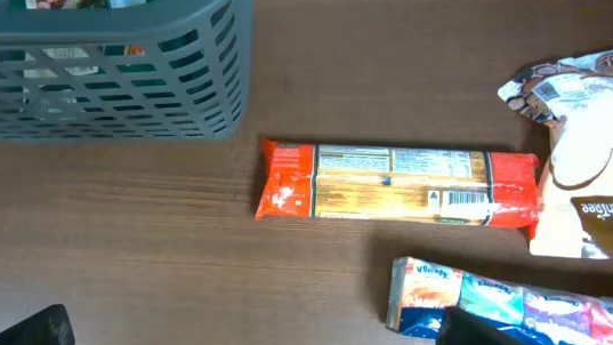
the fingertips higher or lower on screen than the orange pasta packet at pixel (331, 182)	lower
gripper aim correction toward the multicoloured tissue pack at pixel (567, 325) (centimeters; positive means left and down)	[-27, 17]
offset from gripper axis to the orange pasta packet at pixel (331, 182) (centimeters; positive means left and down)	[-8, 9]
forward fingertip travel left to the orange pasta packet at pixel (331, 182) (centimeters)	30
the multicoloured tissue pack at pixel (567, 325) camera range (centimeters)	32
